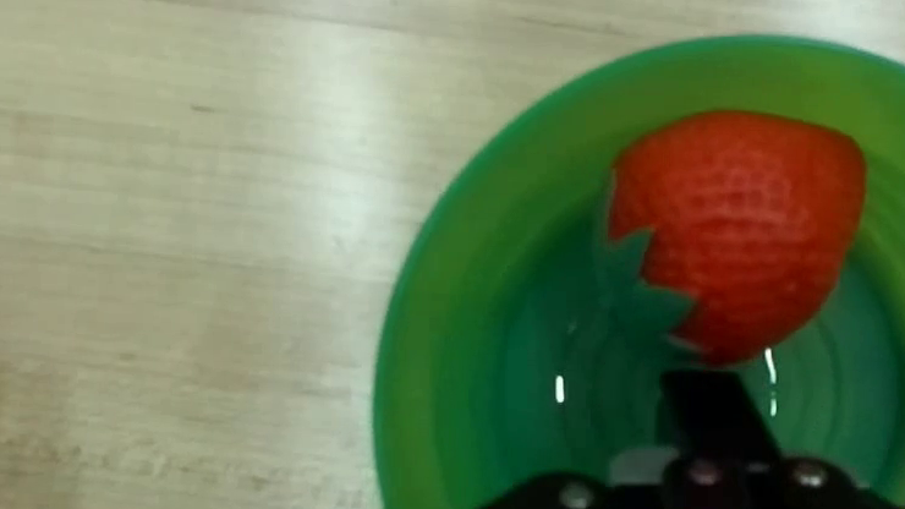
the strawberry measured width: 0.044 m
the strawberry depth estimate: 0.146 m
